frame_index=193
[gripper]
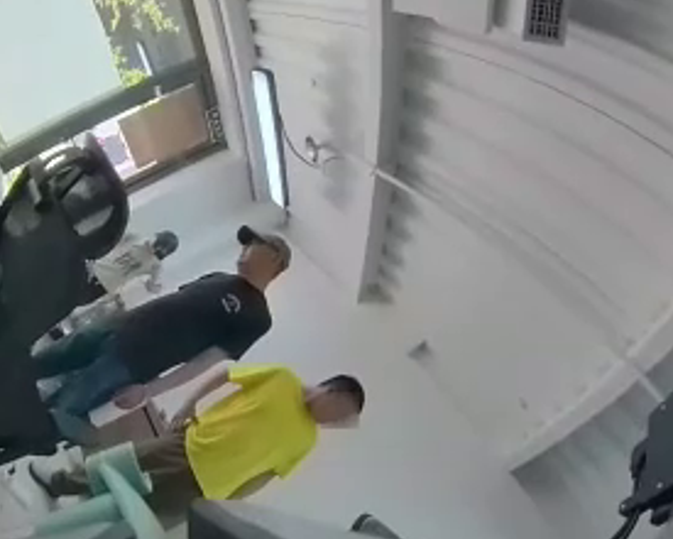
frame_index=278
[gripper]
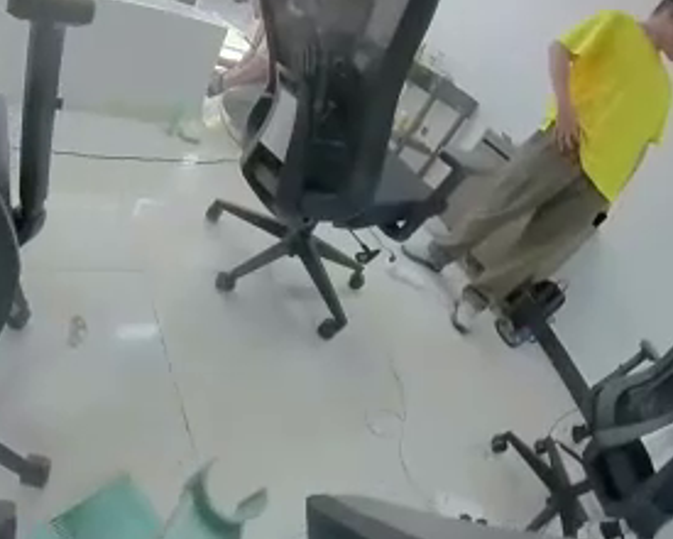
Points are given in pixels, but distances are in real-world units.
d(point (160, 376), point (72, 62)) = 2.32 m.
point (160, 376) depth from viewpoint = 1.17 m.
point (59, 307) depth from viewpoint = 1.09 m.
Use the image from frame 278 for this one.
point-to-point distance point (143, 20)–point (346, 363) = 2.50 m.
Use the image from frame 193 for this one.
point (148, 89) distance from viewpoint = 4.41 m.
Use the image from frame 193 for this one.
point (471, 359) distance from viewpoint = 4.30 m.
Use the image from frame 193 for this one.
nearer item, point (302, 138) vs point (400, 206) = Point (400, 206).
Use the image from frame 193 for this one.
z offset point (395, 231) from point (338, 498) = 0.87 m.
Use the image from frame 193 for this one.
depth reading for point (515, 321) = 3.58 m.
